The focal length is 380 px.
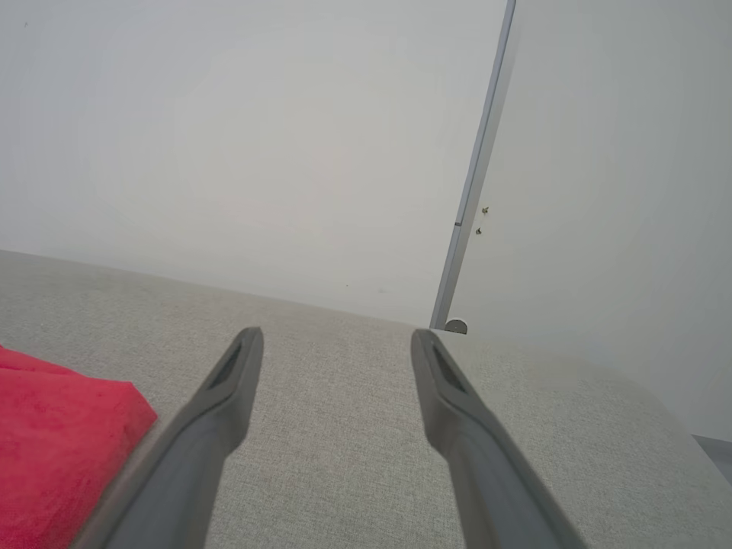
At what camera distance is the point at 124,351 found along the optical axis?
326mm

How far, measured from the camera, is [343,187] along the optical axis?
0.64 meters

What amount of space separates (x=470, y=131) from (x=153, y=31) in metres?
0.52

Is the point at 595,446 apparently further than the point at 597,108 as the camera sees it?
No

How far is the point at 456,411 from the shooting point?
0.08m

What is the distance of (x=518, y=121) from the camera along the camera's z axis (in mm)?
640

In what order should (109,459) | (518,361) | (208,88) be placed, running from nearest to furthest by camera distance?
(109,459) → (518,361) → (208,88)

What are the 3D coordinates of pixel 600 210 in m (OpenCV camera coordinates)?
(0.399, -0.108, 0.682)

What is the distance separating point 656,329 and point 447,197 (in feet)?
1.60

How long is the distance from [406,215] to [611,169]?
34.3 centimetres

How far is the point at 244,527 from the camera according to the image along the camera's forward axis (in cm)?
20.5

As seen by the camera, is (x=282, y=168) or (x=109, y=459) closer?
(x=109, y=459)

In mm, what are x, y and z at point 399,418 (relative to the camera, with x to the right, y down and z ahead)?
(28, 120, 307)

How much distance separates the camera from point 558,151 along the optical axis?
653 millimetres

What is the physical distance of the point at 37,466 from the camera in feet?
0.57

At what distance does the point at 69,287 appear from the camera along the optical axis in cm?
43.1

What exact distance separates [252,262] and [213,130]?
23.6 centimetres

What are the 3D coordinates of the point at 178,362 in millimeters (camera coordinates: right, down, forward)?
(-171, 80, 323)

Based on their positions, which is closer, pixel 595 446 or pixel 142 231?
pixel 595 446

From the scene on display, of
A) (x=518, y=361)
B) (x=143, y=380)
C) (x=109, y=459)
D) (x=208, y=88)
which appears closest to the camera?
(x=109, y=459)

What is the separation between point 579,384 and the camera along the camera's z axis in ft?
1.36

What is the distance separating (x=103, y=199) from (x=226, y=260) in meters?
0.27

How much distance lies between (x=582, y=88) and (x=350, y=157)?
37.0cm
